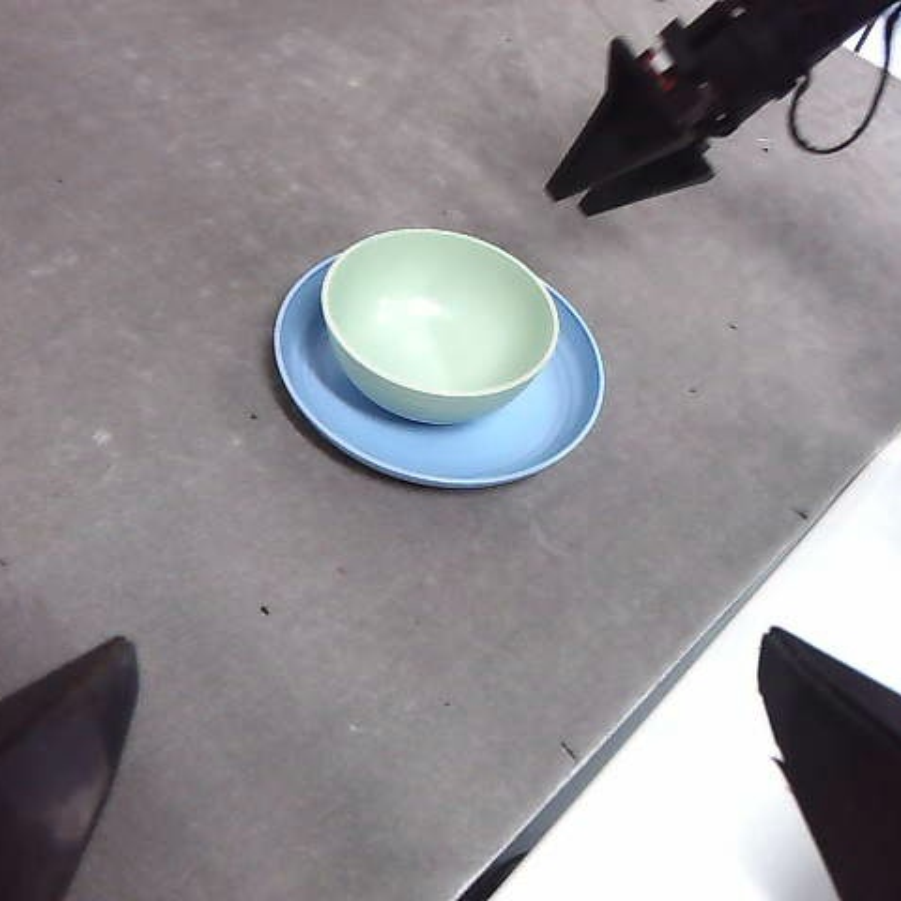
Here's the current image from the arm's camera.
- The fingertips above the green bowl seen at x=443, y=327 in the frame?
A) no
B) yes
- A
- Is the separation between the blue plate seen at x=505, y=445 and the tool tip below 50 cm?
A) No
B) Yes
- B
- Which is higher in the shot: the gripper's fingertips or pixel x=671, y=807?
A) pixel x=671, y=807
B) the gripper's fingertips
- B
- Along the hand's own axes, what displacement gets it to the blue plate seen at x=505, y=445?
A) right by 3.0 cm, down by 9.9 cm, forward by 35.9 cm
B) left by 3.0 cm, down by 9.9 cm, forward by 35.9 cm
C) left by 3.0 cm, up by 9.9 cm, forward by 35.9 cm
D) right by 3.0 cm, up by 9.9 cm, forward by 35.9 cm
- A
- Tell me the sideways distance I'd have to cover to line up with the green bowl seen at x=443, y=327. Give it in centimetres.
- left by 0.6 cm
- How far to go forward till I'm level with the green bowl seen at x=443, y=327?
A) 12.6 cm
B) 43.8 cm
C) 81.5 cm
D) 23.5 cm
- B
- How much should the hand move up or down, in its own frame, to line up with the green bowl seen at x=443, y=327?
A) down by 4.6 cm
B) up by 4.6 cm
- A
